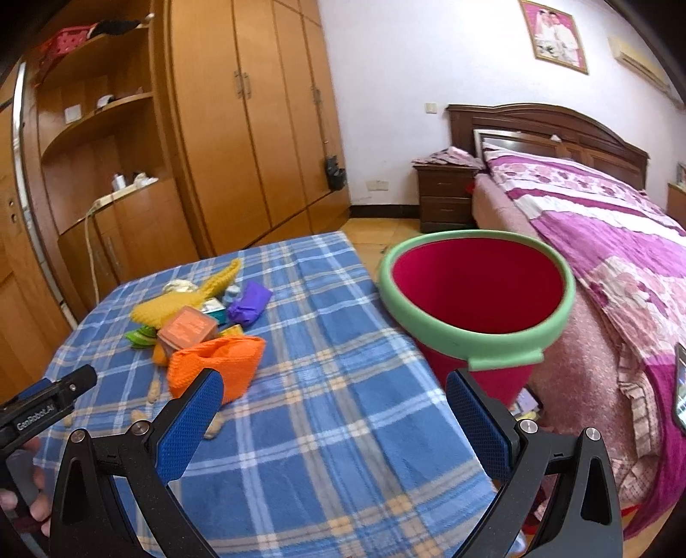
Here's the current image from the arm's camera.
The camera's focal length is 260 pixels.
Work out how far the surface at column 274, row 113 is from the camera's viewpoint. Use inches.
Around 44.9 in.
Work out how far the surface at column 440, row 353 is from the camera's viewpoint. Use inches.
Around 9.0 in.
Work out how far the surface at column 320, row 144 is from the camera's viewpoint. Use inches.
Around 64.8 in.
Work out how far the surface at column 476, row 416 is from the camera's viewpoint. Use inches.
Around 3.1 in.
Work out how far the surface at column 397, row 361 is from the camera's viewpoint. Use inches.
Around 8.8 in.
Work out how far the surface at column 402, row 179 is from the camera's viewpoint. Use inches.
Around 79.2 in.
